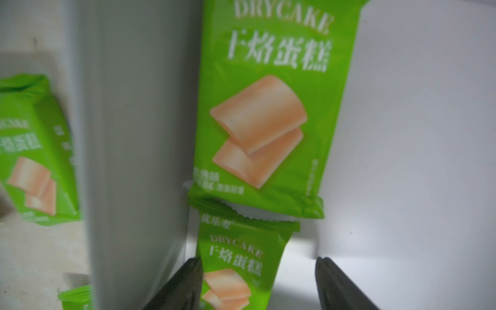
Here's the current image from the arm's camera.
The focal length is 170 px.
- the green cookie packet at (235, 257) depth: 83 millimetres.
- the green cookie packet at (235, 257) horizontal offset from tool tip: Left: 8 millimetres.
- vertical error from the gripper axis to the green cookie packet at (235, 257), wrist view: Up: 12 millimetres.
